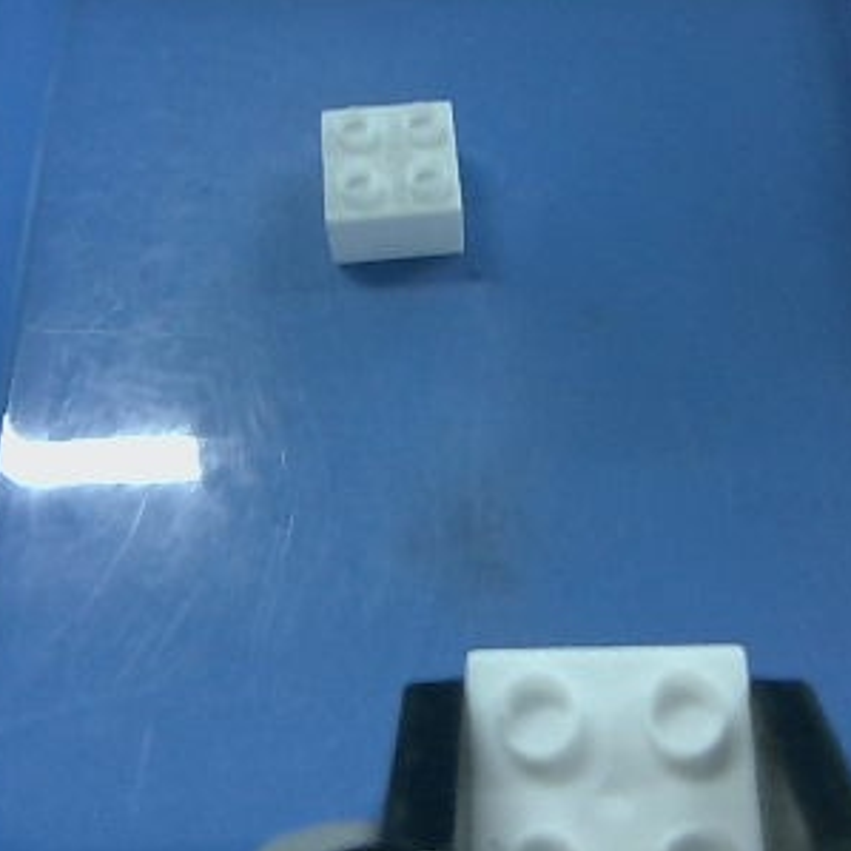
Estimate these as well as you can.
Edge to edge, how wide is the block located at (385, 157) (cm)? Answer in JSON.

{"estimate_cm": 3.0}

